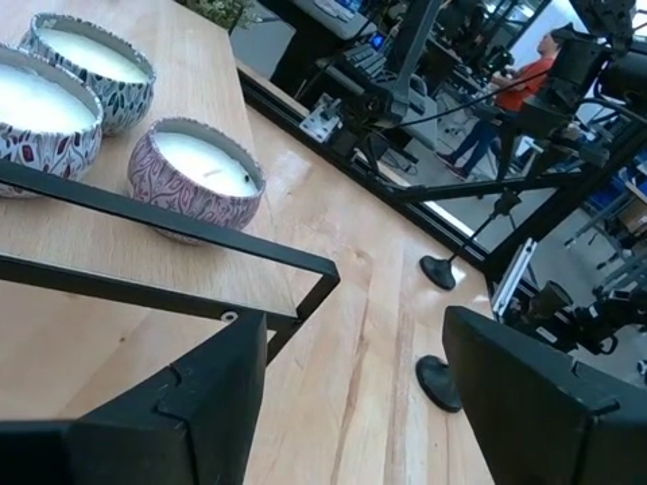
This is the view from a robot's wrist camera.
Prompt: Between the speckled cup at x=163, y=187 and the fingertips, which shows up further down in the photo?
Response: the fingertips

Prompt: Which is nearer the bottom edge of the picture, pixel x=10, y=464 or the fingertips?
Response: pixel x=10, y=464

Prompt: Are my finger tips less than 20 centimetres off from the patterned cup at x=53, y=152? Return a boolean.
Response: true

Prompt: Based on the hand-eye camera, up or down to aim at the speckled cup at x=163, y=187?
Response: up

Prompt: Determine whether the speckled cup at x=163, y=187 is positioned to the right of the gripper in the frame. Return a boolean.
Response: false

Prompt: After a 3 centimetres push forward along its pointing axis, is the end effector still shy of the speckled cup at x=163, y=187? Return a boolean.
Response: true

